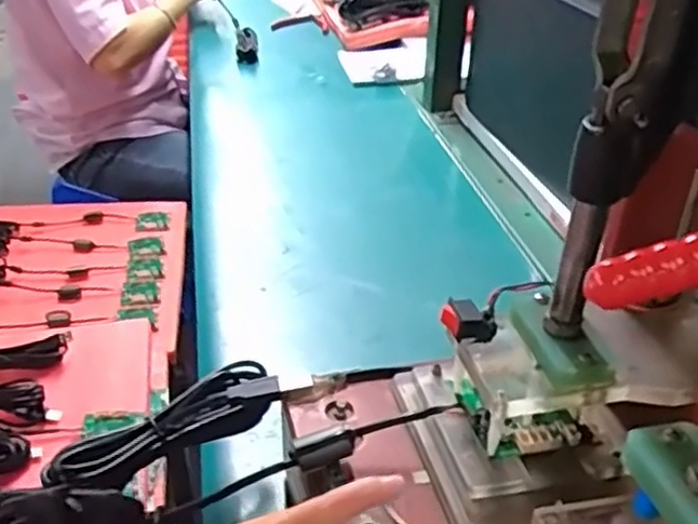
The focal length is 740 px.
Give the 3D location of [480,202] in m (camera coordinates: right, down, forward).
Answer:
(0.143, -0.065, 0.825)

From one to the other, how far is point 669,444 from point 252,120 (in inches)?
29.30

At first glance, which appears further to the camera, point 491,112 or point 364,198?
point 491,112

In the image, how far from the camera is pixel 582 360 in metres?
0.34

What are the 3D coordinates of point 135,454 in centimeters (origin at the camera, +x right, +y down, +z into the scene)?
(-12.0, 10.8, 40.3)

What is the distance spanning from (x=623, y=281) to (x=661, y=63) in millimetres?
115

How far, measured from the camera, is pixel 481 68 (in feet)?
3.39

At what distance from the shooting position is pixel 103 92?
1372mm

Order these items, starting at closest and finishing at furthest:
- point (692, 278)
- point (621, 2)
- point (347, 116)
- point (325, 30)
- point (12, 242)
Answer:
point (692, 278) < point (621, 2) < point (347, 116) < point (12, 242) < point (325, 30)

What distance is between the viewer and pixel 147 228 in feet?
4.15

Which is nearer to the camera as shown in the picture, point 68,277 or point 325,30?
point 68,277

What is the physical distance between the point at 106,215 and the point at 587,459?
108.1 centimetres

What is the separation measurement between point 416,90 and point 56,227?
634mm

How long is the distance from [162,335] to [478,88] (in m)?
0.56

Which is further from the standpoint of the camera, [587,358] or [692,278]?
[587,358]

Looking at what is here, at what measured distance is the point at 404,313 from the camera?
0.65 meters

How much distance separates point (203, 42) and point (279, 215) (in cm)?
75.7

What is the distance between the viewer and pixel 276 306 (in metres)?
0.64

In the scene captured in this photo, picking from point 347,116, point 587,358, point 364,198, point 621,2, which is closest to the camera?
point 621,2

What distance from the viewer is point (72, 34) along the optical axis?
4.117 ft

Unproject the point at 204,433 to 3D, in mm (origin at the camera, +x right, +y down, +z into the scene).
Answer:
(-86, 102, 432)

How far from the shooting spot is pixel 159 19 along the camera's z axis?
51.76 inches

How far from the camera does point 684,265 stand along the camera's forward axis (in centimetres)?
20.5
